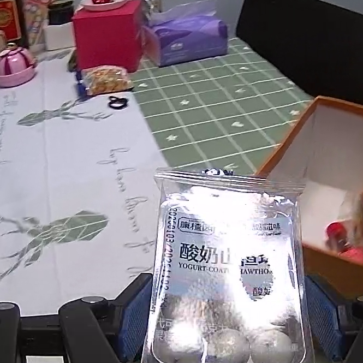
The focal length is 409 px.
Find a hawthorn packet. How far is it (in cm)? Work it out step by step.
Position in the image: (226, 264)
Edges: (152, 280), (302, 281)
Size in the image = sqrt((302 - 152)**2 + (281 - 280)**2) = 150 px
True size ~ 5.5 cm
Depth = focal length * true size / size in the image = 409 * 5.5 / 150 = 15.0 cm
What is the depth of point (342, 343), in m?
0.10
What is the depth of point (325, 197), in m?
0.46
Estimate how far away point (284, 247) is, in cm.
15.6
